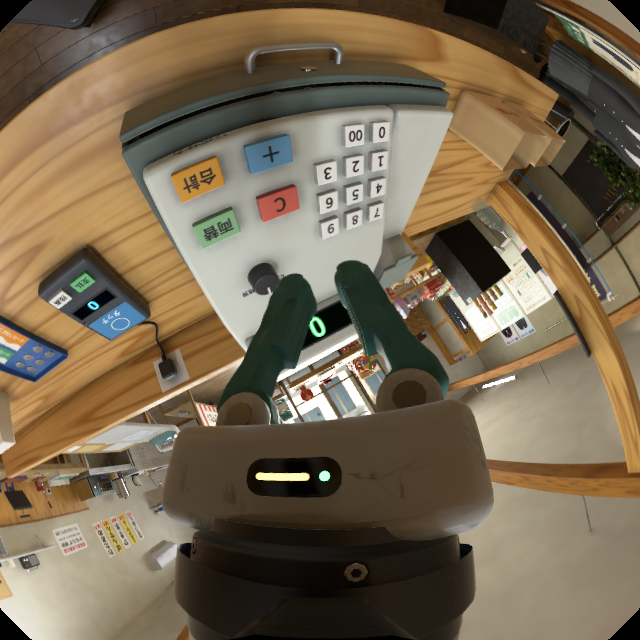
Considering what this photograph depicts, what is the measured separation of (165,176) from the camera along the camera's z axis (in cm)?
15.0

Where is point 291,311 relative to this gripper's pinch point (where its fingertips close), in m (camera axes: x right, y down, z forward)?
(-0.014, 0.012, -0.019)

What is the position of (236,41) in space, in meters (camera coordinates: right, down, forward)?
(-0.083, -0.278, 0.141)

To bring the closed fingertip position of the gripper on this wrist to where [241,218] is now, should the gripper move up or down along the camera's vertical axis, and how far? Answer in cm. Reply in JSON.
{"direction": "up", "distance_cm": 7.5}

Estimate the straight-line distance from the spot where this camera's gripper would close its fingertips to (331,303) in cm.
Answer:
27.1

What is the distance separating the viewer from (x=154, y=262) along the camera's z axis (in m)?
0.348

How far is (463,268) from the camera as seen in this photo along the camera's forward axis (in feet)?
7.277

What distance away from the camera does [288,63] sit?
0.178m

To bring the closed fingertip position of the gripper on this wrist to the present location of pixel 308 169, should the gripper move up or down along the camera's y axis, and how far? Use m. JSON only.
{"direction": "up", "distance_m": 0.121}

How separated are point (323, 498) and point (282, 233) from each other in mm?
246

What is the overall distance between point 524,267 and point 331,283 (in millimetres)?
3908

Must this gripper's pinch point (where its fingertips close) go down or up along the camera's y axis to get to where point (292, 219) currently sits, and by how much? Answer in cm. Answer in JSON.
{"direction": "up", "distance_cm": 8.4}

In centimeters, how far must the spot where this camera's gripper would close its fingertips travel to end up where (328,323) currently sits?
26.5

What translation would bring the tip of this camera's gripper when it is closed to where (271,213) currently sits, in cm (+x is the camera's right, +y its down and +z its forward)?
(-4.6, -8.1, 9.7)

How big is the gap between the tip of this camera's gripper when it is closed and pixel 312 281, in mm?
209

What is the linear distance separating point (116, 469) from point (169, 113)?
15.009 ft

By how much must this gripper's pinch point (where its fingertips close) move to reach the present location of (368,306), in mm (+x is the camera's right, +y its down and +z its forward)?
(15, 11, -29)

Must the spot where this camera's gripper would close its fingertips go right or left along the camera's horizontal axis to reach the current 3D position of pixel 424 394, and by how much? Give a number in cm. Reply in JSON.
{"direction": "right", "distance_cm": 2.4}

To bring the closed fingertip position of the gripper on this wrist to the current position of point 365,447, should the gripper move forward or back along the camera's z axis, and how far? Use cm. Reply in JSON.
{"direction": "back", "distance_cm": 7.9}

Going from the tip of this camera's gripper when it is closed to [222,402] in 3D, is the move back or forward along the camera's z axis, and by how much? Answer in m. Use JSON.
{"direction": "back", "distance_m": 0.041}
